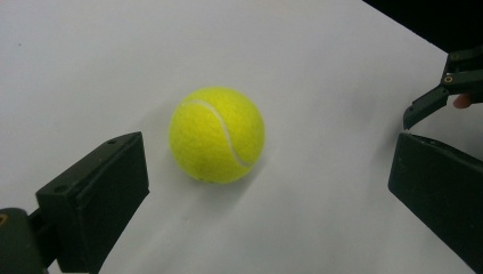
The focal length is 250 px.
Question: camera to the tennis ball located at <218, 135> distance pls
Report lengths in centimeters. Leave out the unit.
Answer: 14.4

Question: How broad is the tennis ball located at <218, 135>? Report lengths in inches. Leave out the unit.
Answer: 2.4

